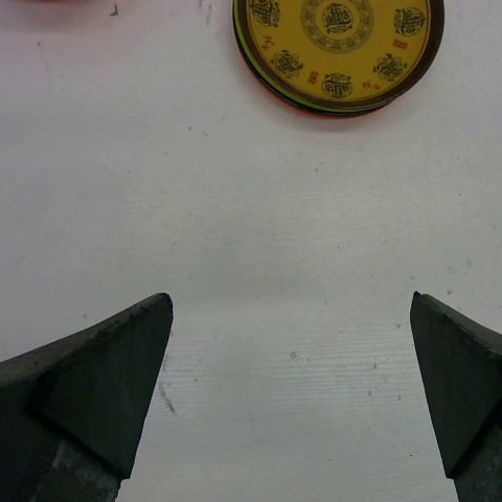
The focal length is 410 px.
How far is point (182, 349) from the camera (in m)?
0.302
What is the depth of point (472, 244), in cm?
33.4
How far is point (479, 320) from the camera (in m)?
0.332
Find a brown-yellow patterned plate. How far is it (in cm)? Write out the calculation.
Location: (337, 56)
Opposite edges: (245, 57), (434, 57)
Span in the image = 434 − 245 = 189 px
Real span ≈ 13.9 cm
Distance = focal length × real span / span in the image = 410 × 13.9 / 189 = 30.2 cm
